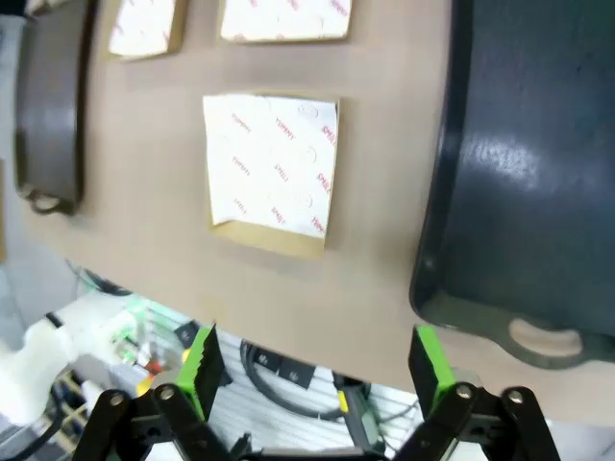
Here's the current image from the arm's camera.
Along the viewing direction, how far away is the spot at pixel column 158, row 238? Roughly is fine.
That's 419 mm.
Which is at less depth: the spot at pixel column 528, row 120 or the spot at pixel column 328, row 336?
The nearer one is the spot at pixel column 528, row 120.
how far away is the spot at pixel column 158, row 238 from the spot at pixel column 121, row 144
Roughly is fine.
My estimate is 137 mm.
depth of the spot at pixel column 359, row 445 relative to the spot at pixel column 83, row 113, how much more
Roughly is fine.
111 mm more distance.
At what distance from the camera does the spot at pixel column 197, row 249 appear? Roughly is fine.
I'd say 398 mm.
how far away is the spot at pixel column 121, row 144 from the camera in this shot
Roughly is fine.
Looks like 403 mm.
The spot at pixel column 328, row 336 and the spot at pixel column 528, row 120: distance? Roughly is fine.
Just about 287 mm.
